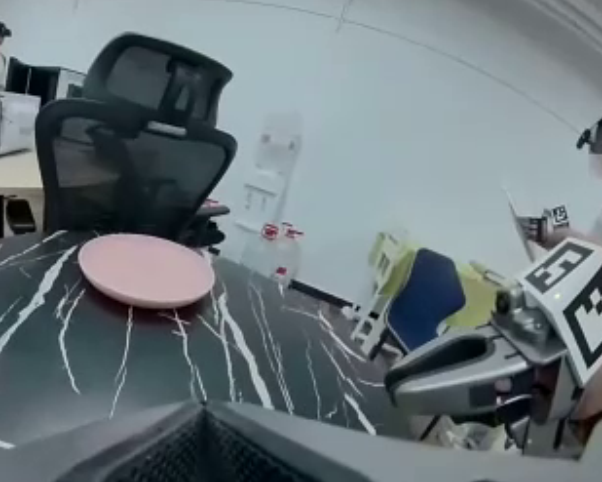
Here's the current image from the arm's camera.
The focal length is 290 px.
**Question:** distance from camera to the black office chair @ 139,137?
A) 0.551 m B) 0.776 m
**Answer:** A)

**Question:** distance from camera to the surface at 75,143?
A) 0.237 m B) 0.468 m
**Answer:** B)

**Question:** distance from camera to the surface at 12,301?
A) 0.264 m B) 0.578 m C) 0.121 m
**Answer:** A)

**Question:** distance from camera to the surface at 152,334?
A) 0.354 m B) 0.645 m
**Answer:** A)

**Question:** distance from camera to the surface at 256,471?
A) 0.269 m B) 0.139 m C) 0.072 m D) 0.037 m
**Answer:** C)

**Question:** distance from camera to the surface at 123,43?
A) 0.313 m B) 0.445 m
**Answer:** B)

